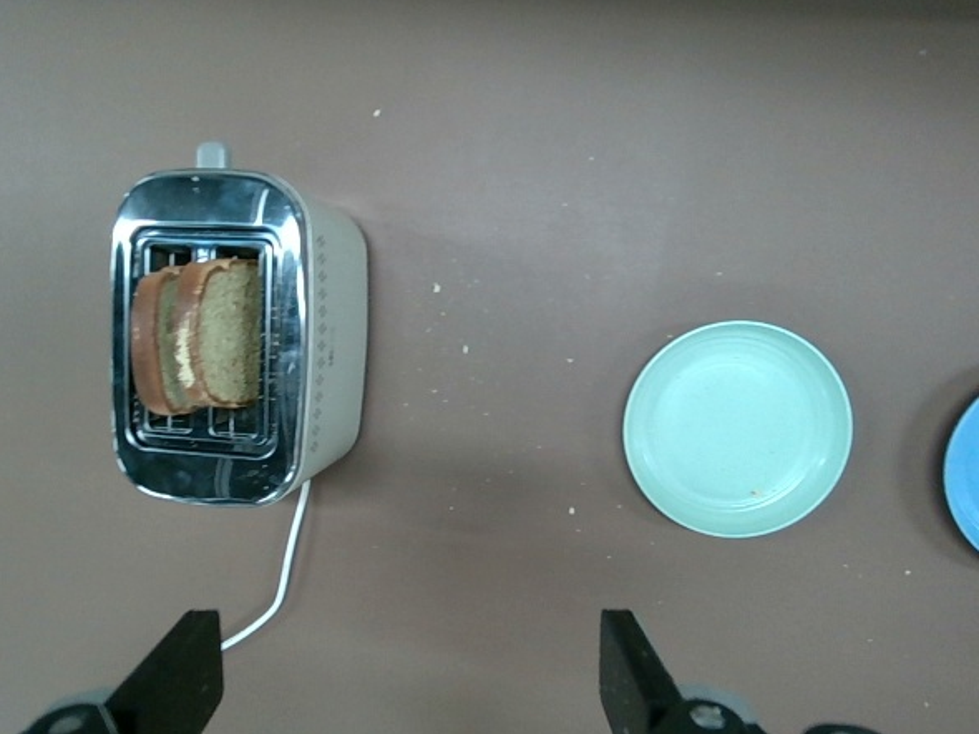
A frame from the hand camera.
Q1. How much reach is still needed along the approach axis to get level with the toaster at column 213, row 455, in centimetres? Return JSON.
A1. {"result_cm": 31.2}

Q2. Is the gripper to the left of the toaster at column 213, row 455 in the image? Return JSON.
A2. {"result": false}

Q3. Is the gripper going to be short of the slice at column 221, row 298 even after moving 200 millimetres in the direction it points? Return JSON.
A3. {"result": true}

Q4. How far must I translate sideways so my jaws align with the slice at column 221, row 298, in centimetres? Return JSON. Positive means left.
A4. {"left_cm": 15.3}

